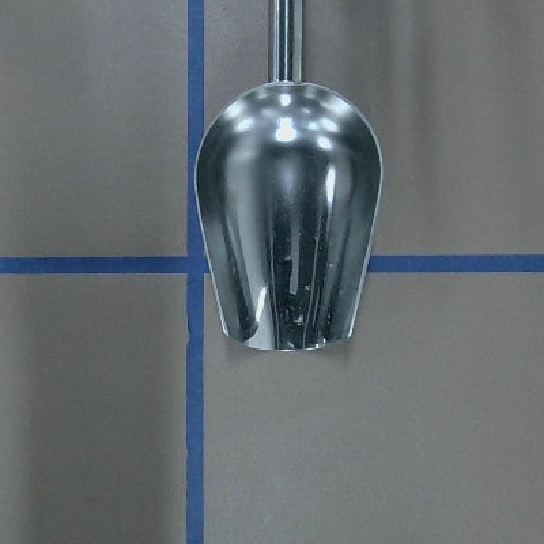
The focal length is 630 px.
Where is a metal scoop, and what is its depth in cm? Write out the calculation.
Position in the image: (289, 214)
Opposite edges: (204, 136), (374, 136)
Span in pixels = 374 − 204 = 170 px
Physical span ≈ 8.7 cm
Distance from the camera = focal length × physical span / span in pixels = 630 × 8.7 / 170 = 32.2 cm
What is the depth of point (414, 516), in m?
0.358
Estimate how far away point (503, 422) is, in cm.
35.5
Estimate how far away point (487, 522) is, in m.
0.355
